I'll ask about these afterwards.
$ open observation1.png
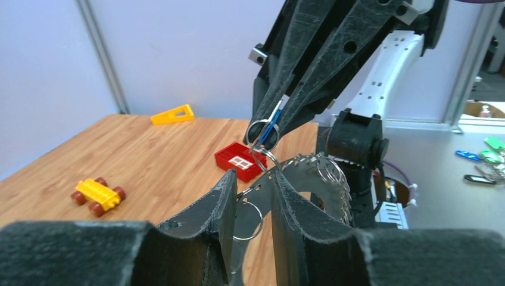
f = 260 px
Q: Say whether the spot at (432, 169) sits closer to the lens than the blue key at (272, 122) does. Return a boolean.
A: False
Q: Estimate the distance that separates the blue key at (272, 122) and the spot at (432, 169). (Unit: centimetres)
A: 50.9 centimeters
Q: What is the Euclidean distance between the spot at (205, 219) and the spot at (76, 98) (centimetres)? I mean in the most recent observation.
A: 87.7 centimeters
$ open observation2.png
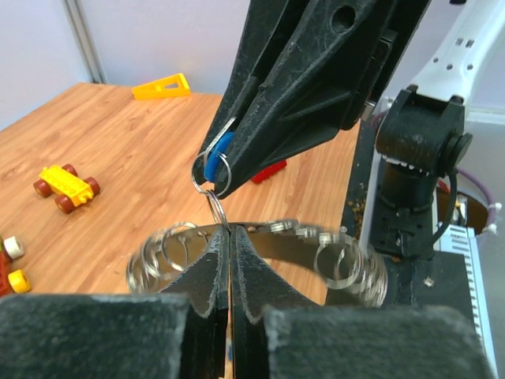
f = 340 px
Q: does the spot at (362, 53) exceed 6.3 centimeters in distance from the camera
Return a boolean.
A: True
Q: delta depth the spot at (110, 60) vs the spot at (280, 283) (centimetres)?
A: 77.6 centimeters
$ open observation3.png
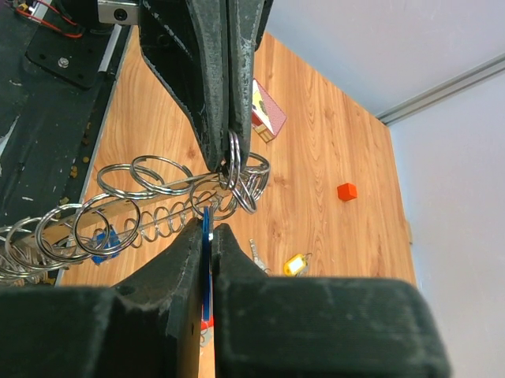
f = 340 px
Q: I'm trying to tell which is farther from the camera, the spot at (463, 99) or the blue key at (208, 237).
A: The spot at (463, 99)
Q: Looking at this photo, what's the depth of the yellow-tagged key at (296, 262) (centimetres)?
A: 50.2 centimeters
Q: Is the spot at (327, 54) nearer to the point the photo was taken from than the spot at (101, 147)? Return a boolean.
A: False
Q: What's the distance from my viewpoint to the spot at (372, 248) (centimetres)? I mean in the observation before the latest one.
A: 40.9 centimeters
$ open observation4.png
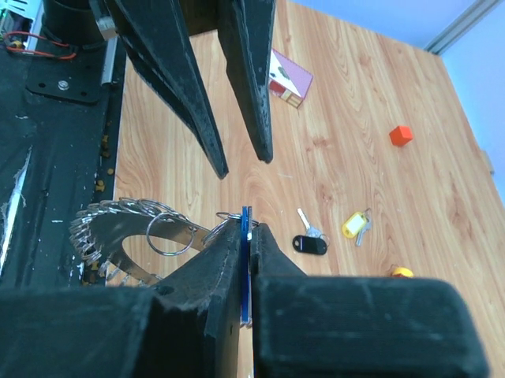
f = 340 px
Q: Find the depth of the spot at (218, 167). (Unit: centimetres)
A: 16.2 centimeters
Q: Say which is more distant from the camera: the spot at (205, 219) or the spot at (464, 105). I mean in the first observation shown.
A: The spot at (464, 105)
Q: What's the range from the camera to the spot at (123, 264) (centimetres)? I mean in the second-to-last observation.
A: 33.1 centimeters
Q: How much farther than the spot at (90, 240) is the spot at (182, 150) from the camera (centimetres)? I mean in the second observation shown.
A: 15.5 centimeters
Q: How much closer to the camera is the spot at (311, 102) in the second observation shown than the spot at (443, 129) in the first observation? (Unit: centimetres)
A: 48.1 centimeters
